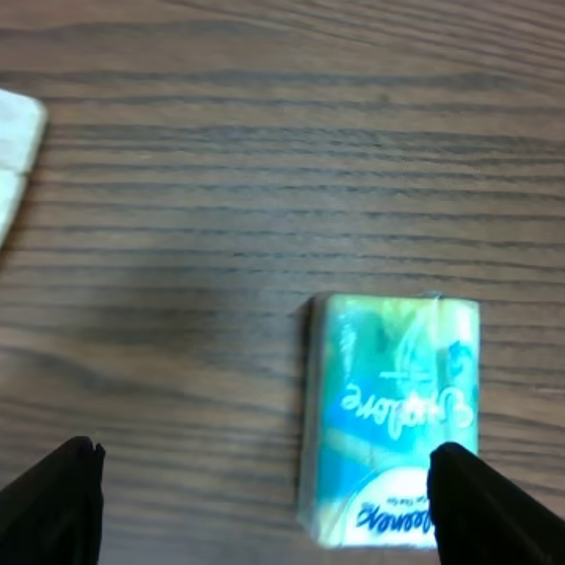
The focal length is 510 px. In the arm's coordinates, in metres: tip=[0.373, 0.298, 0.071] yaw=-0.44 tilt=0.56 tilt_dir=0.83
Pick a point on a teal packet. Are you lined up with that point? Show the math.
Teal packet: at (394, 350)
Spot straight below the gripper: (239, 407)
Error right in the image ≈ 0.043 m
Error up in the image ≈ 0.020 m
Image right, in the arm's axes = (cos(yaw), sin(yaw)) = (cos(-0.44), sin(-0.44)) = (0.905, -0.426)
Image up, in the arm's axes = (-sin(yaw), cos(yaw)) = (0.426, 0.905)
Move = error right · image right + error up · image up = 0.043 · (0.905, -0.426) + 0.020 · (0.426, 0.905) = (0.047, 0.000) m
New position = tip + move = (0.373, 0.298) + (0.047, 0.000) = (0.420, 0.298) m
Distance to move = √(0.047² + 0.000²) = 0.047 m
Lined up (within 0.02 m)? 0.047 ≥ 0.02, so no
